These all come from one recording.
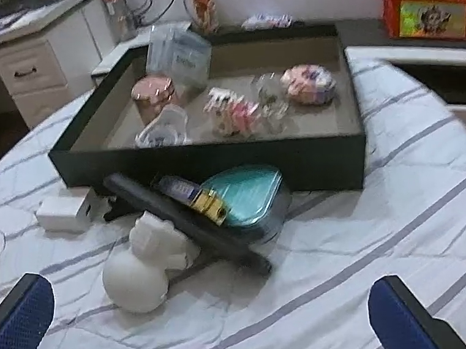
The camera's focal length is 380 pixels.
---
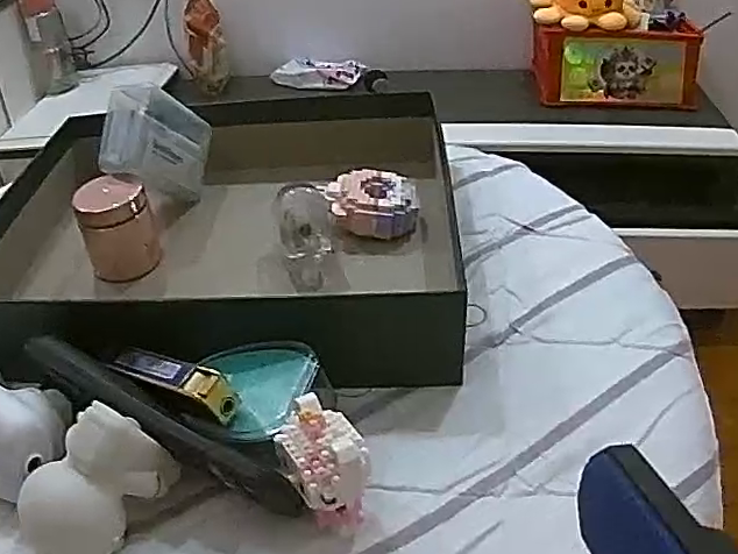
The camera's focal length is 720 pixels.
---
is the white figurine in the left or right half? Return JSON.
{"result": "left"}
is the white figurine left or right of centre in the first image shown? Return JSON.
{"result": "left"}
